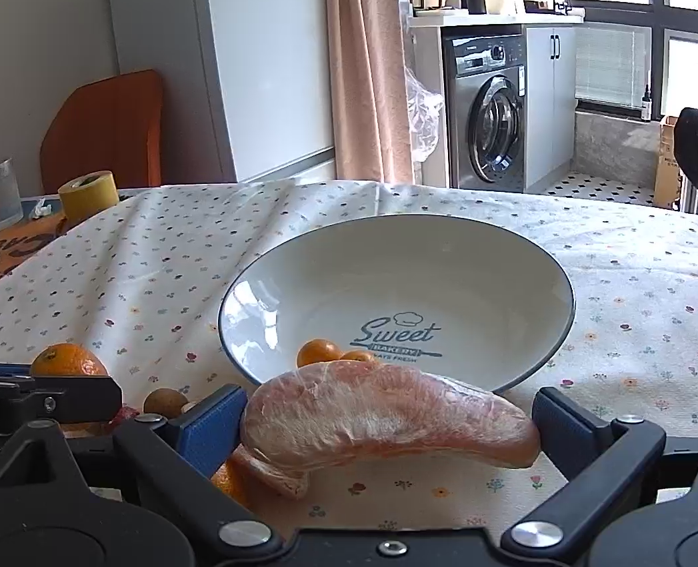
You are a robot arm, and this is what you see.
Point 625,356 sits 26.2 cm from the camera.
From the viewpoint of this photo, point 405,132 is 137.8 cm away.
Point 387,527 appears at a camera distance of 19.6 cm.
